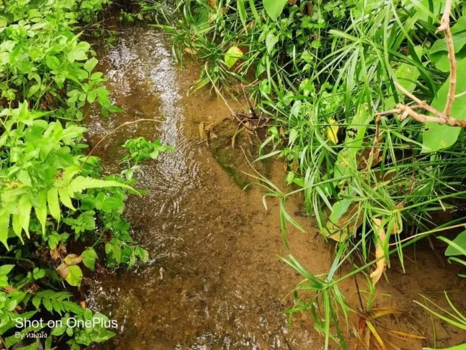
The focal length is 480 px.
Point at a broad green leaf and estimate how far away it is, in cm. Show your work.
Pixel: (405, 78)
Endpoints: (388, 109), (422, 48)
Span in pixels = sqrt((422 - 388)^2 + (109 - 48)^2) = 70 px
Actual span ≈ 18.0 cm
Depth = focal length * actual span / span in pixels = 480 * 18.0 / 70 = 123.4 cm
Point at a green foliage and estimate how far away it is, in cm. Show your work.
Pixel: (144, 149)
Endpoints: (123, 146), (173, 147)
Span in pixels = sqrt((173 - 123)^2 + (147 - 146)^2) = 50 px
Actual span ≈ 14.6 cm
Depth = focal length * actual span / span in pixels = 480 * 14.6 / 50 = 140.2 cm
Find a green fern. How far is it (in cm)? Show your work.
Pixel: (56, 302)
Endpoints: (33, 296), (84, 310)
Span in pixels = sqrt((84 - 33)^2 + (310 - 296)^2) = 53 px
Actual span ≈ 13.5 cm
Depth = focal length * actual span / span in pixels = 480 * 13.5 / 53 = 122.3 cm
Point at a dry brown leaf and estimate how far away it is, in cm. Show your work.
Pixel: (379, 252)
Endpoints: (376, 282), (380, 220)
Span in pixels = sqrt((380 - 376)^2 + (282 - 220)^2) = 62 px
Actual span ≈ 17.1 cm
Depth = focal length * actual span / span in pixels = 480 * 17.1 / 62 = 132.4 cm
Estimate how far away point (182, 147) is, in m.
1.924
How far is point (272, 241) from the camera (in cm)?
160.7
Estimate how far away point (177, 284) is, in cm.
150.0
